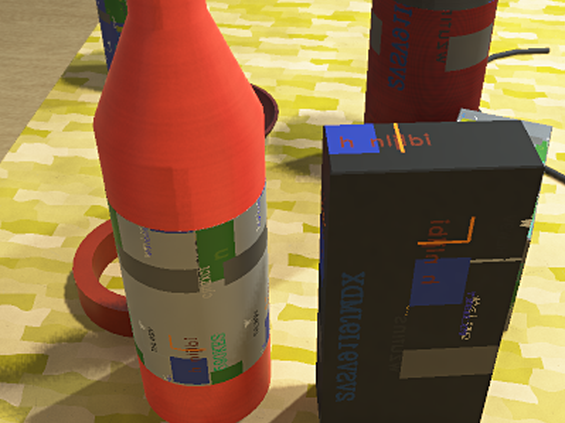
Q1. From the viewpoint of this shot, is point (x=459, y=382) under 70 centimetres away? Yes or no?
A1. yes

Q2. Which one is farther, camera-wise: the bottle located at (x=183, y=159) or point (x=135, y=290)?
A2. point (x=135, y=290)

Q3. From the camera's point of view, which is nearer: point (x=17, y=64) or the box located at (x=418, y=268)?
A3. the box located at (x=418, y=268)

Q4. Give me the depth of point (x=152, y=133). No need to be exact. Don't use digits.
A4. thirty-two centimetres

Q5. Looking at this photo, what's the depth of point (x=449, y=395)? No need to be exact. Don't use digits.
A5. forty-two centimetres

